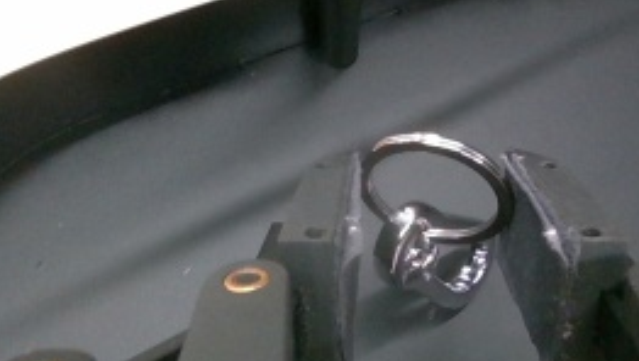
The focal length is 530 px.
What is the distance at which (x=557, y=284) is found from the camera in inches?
2.92

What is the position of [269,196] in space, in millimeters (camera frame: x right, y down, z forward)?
(-14, 4, 153)

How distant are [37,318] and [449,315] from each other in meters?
0.10

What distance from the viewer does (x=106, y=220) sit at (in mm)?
151

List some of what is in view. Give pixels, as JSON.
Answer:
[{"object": "silver ring", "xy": [432, 223]}]

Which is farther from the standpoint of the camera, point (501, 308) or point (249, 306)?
point (501, 308)

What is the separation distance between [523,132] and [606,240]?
0.10 metres

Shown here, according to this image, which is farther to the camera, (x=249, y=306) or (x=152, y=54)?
(x=152, y=54)

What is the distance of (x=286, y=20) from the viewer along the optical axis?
6.35 inches

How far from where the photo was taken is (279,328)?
0.06m

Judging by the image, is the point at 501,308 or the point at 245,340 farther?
the point at 501,308

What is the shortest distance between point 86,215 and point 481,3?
5.62 inches

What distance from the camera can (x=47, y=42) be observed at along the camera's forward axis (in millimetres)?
178

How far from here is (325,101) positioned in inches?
6.49

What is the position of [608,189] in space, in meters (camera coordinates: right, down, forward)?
(0.089, 0.003, 0.153)

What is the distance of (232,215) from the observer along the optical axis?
0.15 meters

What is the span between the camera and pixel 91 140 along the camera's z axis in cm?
16.0

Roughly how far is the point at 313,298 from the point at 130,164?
0.10 m
